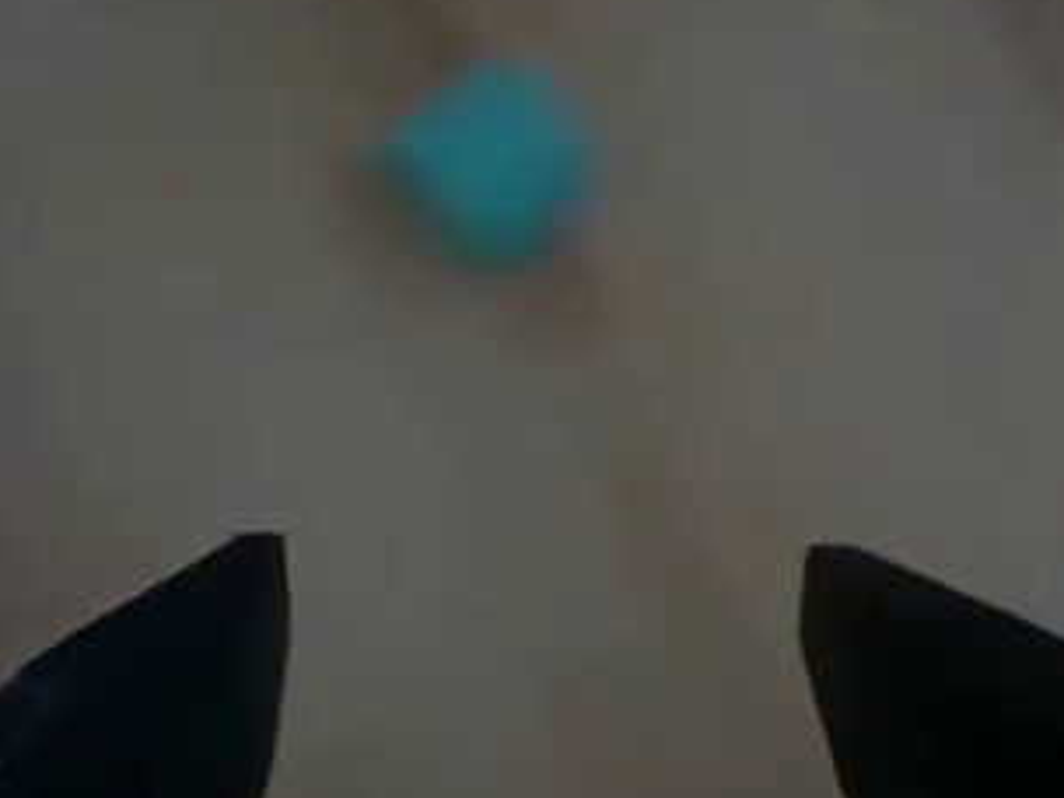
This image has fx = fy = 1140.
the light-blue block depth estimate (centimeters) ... 21.8
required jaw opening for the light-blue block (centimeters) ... 3.6
